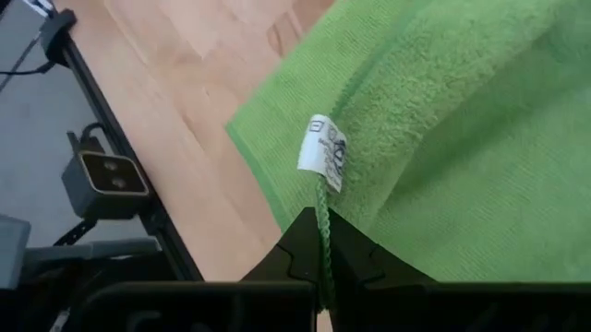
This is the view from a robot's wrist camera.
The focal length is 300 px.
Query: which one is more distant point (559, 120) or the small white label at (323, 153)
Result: point (559, 120)
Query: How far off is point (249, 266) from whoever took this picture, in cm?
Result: 19.8
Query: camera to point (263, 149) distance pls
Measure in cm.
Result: 17.3
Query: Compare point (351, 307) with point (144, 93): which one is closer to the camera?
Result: point (351, 307)
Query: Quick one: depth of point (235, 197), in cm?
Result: 21.2
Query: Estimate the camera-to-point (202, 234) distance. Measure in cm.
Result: 21.8
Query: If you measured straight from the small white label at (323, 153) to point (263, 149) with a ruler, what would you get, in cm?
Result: 8.1
